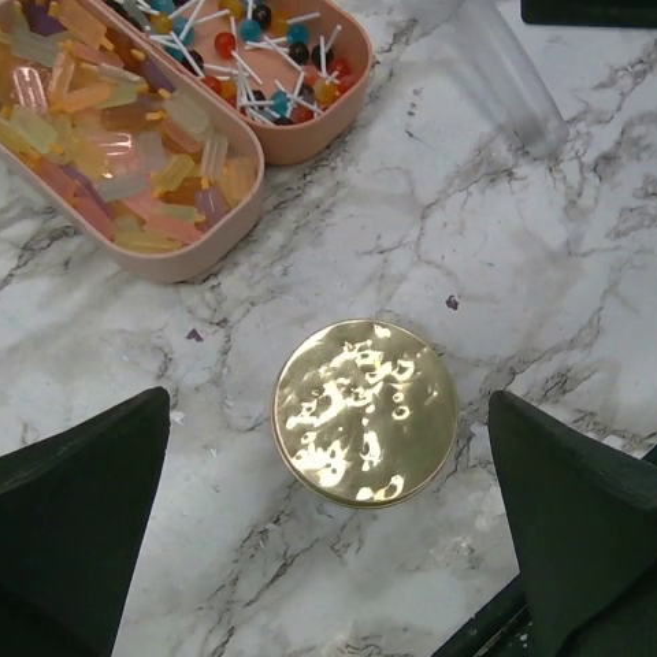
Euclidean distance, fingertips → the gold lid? 3.4 in
